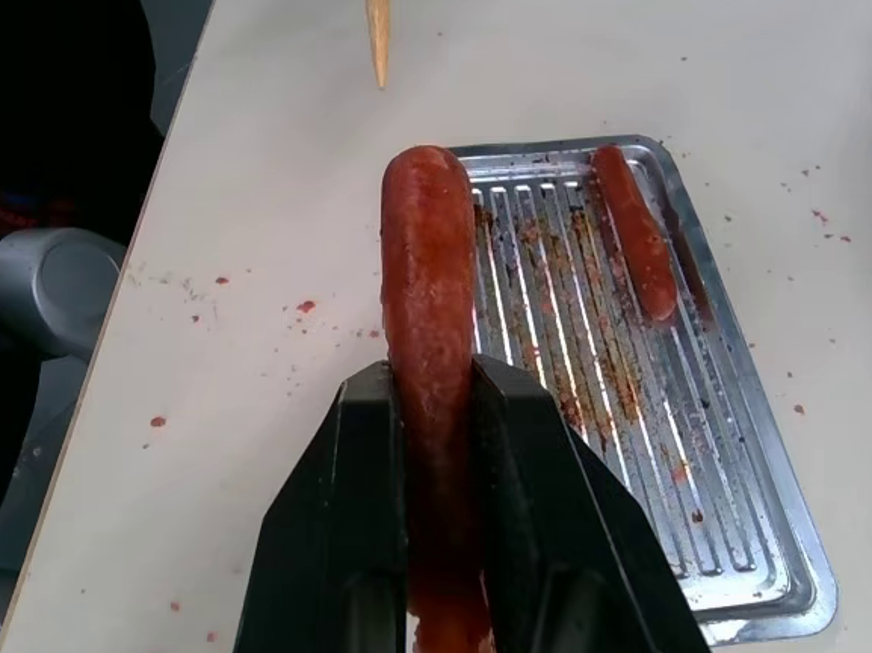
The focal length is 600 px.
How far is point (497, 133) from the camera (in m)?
0.303
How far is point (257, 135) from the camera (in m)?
0.309
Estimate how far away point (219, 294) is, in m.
0.271
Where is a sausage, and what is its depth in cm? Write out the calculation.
Location: (643, 244)
Edge pixels: (620, 238), (657, 226)
Apparent size = √((657 − 620)² + (238 − 226)²) = 39 px
True size ≈ 1.6 cm
Depth = focal length × true size / apparent size = 600 × 1.6 / 39 = 24.6 cm
